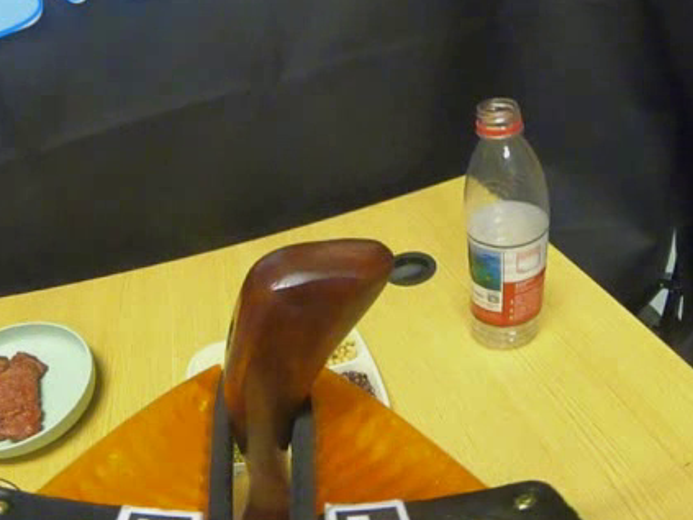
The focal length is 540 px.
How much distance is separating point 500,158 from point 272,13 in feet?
1.26

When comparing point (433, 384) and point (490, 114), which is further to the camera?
point (433, 384)

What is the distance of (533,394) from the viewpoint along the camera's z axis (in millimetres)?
375

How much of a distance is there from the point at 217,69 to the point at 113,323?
0.35m

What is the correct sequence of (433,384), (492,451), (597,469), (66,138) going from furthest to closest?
(66,138) → (433,384) → (492,451) → (597,469)

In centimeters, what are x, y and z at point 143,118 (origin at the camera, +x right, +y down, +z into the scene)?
(-24.3, -18.7, 57.6)

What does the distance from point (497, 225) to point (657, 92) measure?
16.05 inches

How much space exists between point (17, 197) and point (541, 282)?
61.5cm

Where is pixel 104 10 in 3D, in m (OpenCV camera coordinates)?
(-0.274, -0.316, 0.491)

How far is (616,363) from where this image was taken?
37.3cm

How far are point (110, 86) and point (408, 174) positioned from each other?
0.41 metres

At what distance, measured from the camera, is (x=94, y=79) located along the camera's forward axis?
20.97 inches

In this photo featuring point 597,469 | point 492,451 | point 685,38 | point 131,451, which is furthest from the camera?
point 685,38

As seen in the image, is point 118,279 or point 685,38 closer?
point 685,38

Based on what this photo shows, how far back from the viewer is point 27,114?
1.742 feet

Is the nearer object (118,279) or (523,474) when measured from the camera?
(523,474)

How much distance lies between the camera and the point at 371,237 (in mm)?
600

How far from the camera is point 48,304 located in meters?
0.58

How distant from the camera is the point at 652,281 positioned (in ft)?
2.24

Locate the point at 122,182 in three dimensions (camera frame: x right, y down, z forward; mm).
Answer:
(-281, -103, 614)

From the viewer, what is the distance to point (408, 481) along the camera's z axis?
97 mm

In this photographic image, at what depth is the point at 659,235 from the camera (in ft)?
2.11

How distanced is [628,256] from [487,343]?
39.3cm
